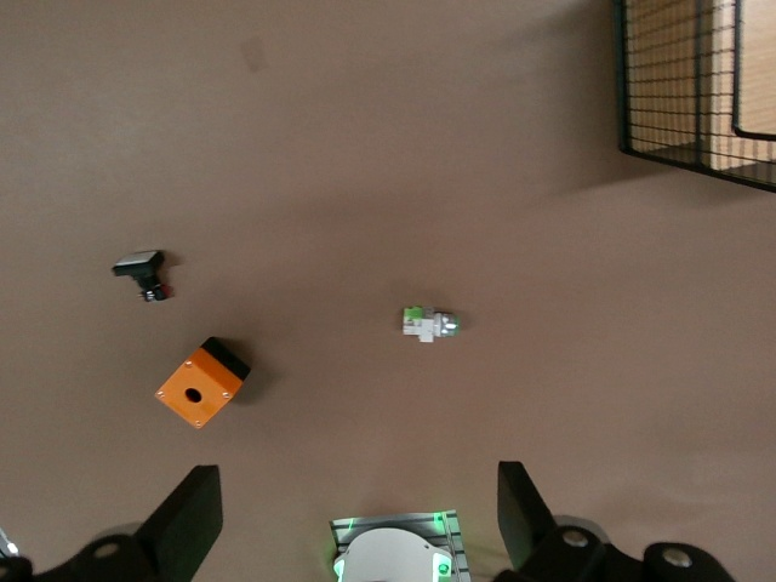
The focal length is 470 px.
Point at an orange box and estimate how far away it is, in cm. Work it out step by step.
Pixel: (201, 386)
Edges: (175, 412), (233, 354)
Span in pixels = √((233 - 175)² + (412 - 354)²) = 82 px
True span ≈ 9.9 cm
Distance from the camera = focal length × true span / span in pixels = 470 × 9.9 / 82 = 56.7 cm
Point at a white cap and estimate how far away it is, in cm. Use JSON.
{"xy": [424, 325], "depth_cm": 54.4}
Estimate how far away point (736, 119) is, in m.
0.320
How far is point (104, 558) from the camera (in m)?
0.100
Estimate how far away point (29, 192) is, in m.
0.562
